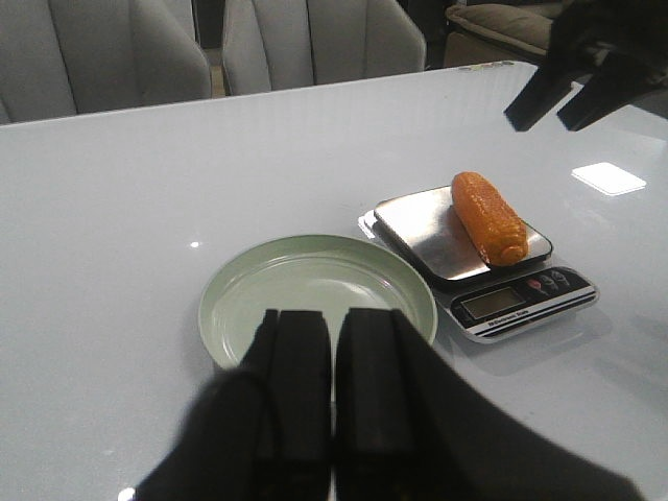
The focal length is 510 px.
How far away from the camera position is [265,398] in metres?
0.084

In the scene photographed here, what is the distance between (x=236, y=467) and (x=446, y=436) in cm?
2.8

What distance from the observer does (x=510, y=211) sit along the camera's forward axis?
0.472 m

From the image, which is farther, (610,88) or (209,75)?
(209,75)

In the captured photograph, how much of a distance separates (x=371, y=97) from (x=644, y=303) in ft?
1.862

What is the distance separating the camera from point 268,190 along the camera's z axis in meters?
0.640

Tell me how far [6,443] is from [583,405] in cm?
41.7

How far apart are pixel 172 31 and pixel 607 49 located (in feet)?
2.852

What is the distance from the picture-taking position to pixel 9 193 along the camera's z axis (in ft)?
2.017

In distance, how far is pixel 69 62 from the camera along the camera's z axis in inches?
39.79

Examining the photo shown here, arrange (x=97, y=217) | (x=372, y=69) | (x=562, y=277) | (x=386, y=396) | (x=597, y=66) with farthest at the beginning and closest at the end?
(x=372, y=69) > (x=97, y=217) > (x=562, y=277) > (x=597, y=66) > (x=386, y=396)

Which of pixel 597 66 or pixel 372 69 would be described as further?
pixel 372 69

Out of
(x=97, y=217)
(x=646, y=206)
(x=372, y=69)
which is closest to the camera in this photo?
(x=97, y=217)

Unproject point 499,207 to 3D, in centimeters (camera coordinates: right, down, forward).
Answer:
(15.2, -1.9, 47.4)

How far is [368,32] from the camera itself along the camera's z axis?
120.8 cm

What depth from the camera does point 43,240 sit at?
0.541 meters

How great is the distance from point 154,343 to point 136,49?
0.782m

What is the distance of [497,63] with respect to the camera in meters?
1.094

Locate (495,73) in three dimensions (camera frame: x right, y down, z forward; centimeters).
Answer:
(32.5, -31.1, 104.1)

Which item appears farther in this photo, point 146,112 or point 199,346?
point 146,112

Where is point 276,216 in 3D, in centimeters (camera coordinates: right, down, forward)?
(-6.8, -1.2, 59.2)

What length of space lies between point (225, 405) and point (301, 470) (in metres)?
0.015

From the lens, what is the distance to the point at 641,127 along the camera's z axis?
2.737 ft
